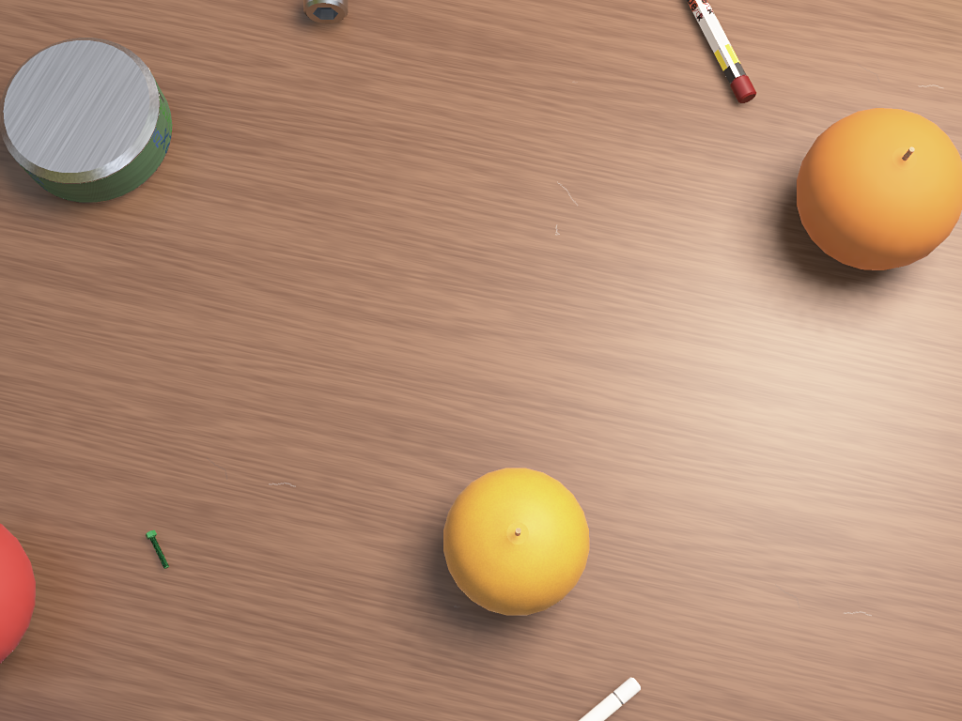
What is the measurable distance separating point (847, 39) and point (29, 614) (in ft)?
1.737

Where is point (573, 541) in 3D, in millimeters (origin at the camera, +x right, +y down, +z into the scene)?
(42, 83, 540)

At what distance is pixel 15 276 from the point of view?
63.3 centimetres

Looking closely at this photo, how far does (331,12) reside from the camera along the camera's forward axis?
2.184ft

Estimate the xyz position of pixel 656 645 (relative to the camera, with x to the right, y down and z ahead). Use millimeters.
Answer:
(87, 141, 581)

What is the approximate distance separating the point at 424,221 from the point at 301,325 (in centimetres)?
8.8

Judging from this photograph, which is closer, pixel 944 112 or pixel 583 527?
pixel 583 527

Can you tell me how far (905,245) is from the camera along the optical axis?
0.576 metres

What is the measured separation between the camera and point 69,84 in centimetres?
62.3

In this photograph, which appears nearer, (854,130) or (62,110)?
(854,130)

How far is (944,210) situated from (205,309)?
0.379m

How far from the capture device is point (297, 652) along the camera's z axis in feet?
1.907

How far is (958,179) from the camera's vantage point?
22.59 inches

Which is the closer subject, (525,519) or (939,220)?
(525,519)

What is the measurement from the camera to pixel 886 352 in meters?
0.619

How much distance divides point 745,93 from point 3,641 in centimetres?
46.9

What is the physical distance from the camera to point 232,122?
0.655 metres
